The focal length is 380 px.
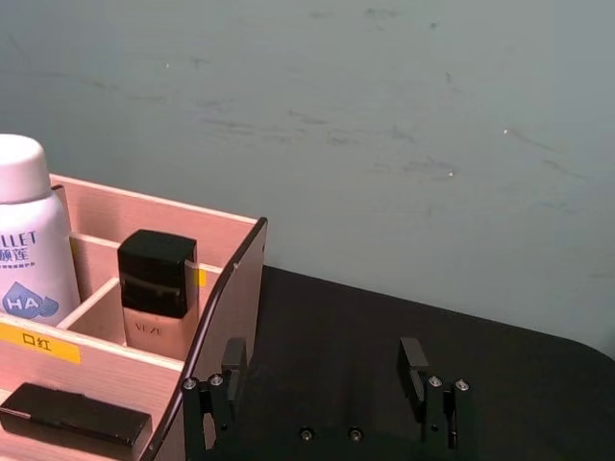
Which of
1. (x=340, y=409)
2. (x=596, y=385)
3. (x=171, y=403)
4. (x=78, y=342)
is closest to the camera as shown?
(x=171, y=403)

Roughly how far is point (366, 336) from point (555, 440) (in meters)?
0.173

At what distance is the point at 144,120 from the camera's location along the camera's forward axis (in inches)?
17.10

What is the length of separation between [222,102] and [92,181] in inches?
8.47

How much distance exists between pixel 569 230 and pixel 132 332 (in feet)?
1.364

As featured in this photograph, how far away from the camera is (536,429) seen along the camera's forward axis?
12.28 inches

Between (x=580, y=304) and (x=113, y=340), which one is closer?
(x=113, y=340)

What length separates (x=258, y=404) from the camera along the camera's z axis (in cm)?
29.5

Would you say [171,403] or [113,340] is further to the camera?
[113,340]

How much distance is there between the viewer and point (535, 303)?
43.0 cm

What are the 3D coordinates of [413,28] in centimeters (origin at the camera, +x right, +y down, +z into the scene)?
(9.8, -18.4, 34.0)

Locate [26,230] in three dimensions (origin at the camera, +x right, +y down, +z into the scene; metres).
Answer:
(-0.146, 0.000, 0.197)

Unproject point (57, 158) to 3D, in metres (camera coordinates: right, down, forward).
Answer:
(-0.319, -0.093, 0.482)

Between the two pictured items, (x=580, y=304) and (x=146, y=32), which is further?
(x=580, y=304)

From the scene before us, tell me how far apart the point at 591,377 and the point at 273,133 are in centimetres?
40.6

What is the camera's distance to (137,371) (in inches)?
7.71

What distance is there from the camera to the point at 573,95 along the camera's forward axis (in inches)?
13.27

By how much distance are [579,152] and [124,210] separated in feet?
1.345

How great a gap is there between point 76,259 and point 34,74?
32.0 centimetres

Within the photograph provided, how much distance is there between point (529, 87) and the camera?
1.120 feet

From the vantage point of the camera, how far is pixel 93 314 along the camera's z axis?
231 millimetres

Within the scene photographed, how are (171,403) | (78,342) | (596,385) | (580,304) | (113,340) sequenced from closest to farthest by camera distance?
(171,403) → (78,342) → (113,340) → (596,385) → (580,304)

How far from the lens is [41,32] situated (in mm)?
415
